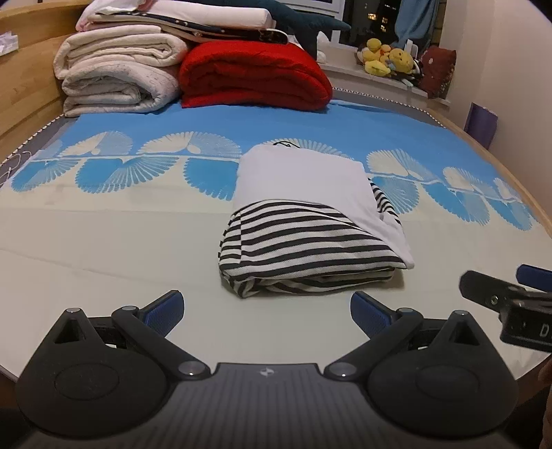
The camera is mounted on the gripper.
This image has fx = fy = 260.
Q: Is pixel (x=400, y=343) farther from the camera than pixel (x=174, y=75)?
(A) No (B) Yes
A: (A)
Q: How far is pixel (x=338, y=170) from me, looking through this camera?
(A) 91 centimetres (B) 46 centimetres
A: (B)
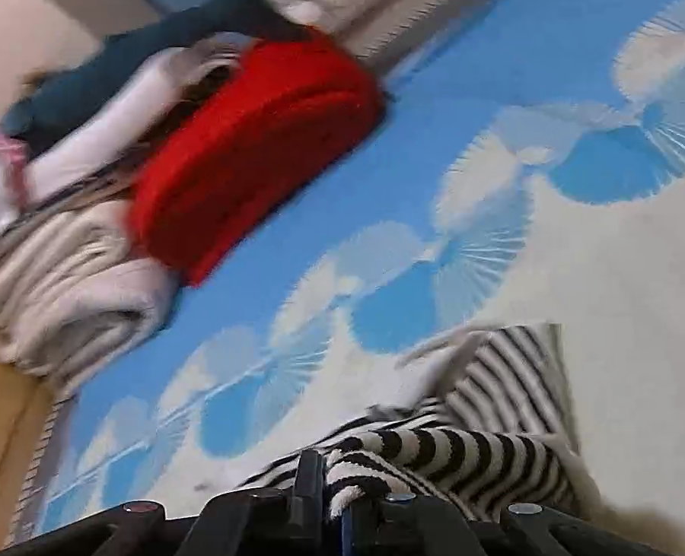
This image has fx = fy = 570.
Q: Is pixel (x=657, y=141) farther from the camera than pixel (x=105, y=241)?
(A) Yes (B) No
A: (B)
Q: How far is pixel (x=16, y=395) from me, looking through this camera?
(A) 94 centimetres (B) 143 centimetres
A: (B)
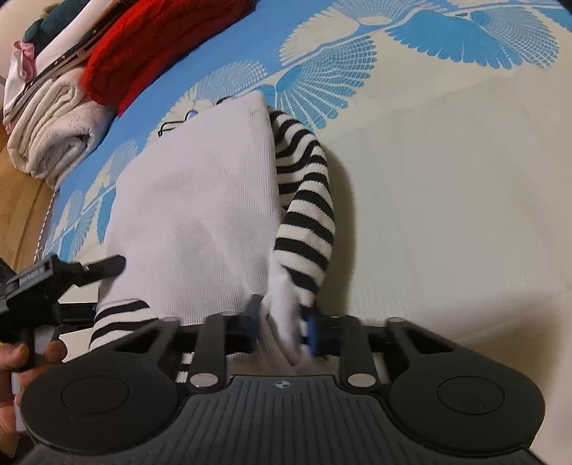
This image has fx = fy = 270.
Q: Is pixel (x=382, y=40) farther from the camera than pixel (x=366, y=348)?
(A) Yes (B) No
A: (A)
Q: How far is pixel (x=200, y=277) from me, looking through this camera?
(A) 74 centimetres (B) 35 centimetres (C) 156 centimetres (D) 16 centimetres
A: (D)
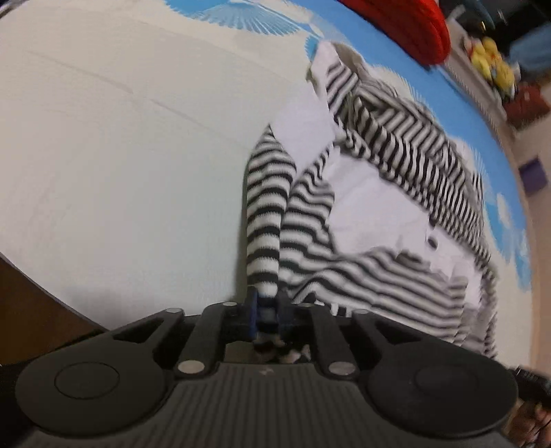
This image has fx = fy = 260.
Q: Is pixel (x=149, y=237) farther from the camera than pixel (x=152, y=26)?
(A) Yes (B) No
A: (B)
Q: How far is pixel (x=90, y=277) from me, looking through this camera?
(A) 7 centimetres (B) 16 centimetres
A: (B)
